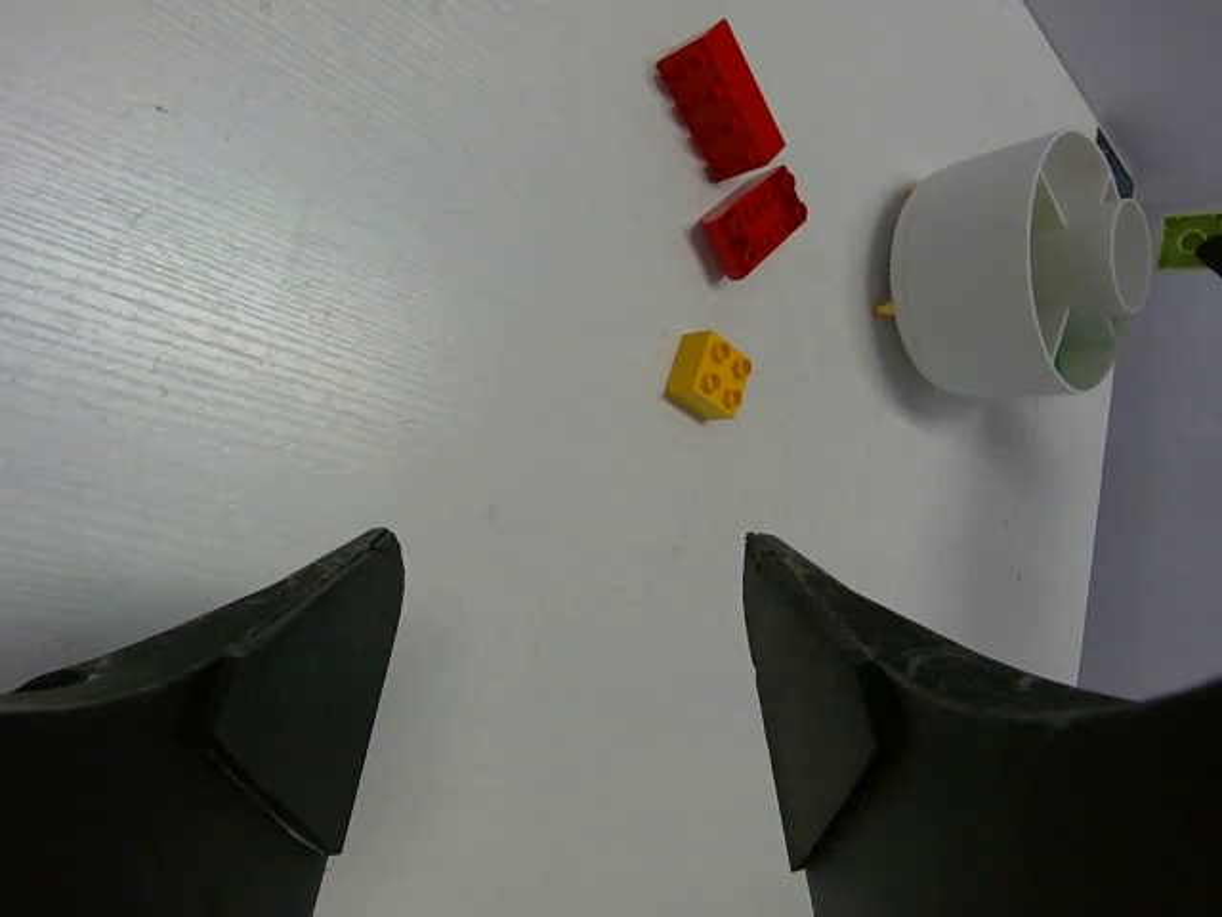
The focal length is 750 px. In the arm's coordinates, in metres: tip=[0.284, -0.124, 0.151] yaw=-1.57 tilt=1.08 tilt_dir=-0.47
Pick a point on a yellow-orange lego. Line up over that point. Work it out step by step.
Yellow-orange lego: pixel (711, 371)
Going straight down, the gripper lands at: (317, 519)
Offset right in the image ~ 0.171 m
Offset up in the image ~ 0.064 m
Image right, in the arm's axes = (cos(yaw), sin(yaw)) = (cos(-1.57), sin(-1.57)) = (0.001, -1.000)
Image up, in the arm's axes = (-sin(yaw), cos(yaw)) = (1.000, 0.001)
Move = offset right * image right + offset up * image up = 0.171 * (0.001, -1.000) + 0.064 * (1.000, 0.001) = (0.064, -0.171) m
Target = tip + move = (0.284, -0.124) + (0.064, -0.171) = (0.348, -0.295) m
Length of the move = sqrt(0.064**2 + (-0.171)**2) = 0.183 m
Lined up already (within 0.02 m)? 0.183 >= 0.02, so no
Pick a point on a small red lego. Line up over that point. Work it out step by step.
Small red lego: pixel (707, 75)
Going straight down, the gripper lands at: (317, 519)
Offset right in the image ~ 0.159 m
Offset up in the image ~ 0.196 m
Image right, in the arm's axes = (cos(yaw), sin(yaw)) = (cos(-1.57), sin(-1.57)) = (0.001, -1.000)
Image up, in the arm's axes = (-sin(yaw), cos(yaw)) = (1.000, 0.001)
Move = offset right * image right + offset up * image up = 0.159 * (0.001, -1.000) + 0.196 * (1.000, 0.001) = (0.196, -0.159) m
Target = tip + move = (0.284, -0.124) + (0.196, -0.159) = (0.480, -0.283) m
Length of the move = sqrt(0.196**2 + (-0.159)**2) = 0.252 m
Lined up already (within 0.02 m)? 0.252 >= 0.02, so no
